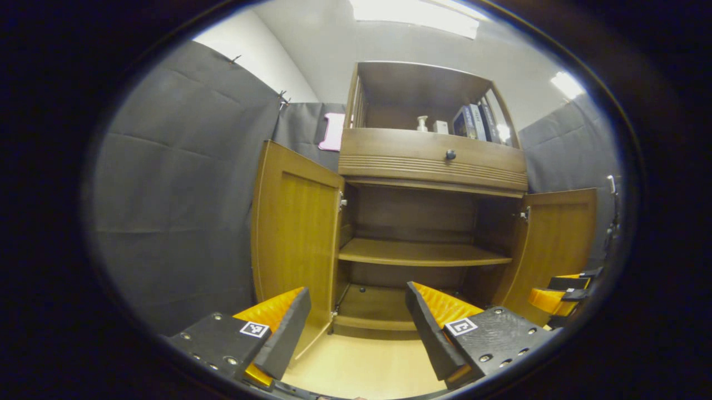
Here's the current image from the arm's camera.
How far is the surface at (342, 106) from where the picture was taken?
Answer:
1161 mm
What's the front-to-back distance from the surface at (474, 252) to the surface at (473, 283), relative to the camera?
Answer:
129 mm
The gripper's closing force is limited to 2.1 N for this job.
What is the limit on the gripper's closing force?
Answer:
2.1 N
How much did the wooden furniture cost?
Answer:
Can't tell from the photo
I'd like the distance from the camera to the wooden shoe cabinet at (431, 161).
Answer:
429 mm
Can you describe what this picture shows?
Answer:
A fisheye view shows gripper fingers with orange and black parts in front of a wooden cabinet with its two lower doors open, a drawer above them, and a few items on the top shelf, with dark cloth-like panels around it.
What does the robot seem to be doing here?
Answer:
Apparently opening or closing cabinet doors
